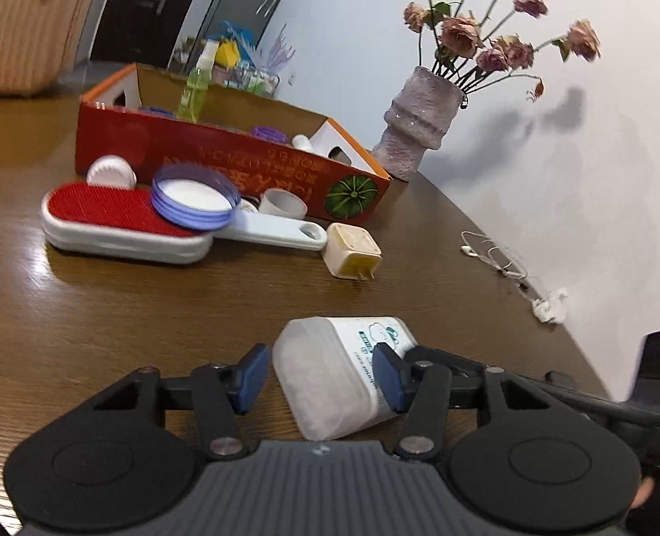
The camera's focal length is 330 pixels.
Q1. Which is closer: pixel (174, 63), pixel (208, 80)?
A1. Pixel (208, 80).

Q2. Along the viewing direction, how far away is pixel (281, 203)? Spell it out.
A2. Thirty-one centimetres.

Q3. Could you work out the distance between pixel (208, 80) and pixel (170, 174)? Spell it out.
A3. Twenty-five centimetres.

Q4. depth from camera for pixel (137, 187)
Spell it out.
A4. Twenty-five centimetres.

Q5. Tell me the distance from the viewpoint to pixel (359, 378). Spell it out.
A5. Fourteen centimetres.

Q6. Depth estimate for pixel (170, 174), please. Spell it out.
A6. Twenty-one centimetres.

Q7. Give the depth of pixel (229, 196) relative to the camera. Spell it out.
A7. Twenty-three centimetres.

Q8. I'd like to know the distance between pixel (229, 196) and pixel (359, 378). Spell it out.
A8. Sixteen centimetres.

